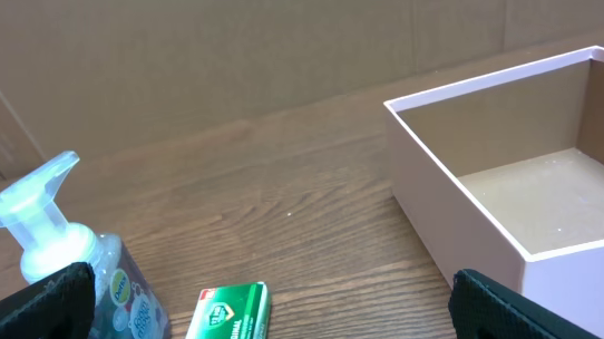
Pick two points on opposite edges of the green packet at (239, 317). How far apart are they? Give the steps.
Physical span ~ 5.6 cm
Edge pixels: (192, 317), (268, 317)
Apparent span = 268 - 192 = 76 px
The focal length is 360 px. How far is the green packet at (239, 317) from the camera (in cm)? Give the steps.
Distance = focal length * physical span / apparent span = 360 * 5.6 / 76 = 26.5 cm
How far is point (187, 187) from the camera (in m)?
0.478
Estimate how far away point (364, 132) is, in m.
0.486
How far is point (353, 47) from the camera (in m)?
0.574
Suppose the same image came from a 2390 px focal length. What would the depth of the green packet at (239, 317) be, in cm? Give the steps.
Distance = focal length * physical span / apparent span = 2390 * 5.6 / 76 = 176.1 cm
